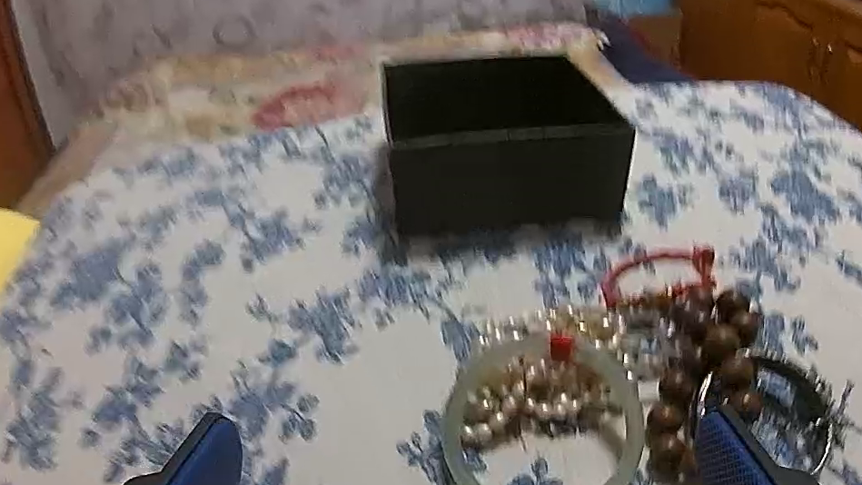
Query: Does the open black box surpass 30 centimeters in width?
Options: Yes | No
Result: No
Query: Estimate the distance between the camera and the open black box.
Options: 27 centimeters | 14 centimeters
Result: 27 centimeters
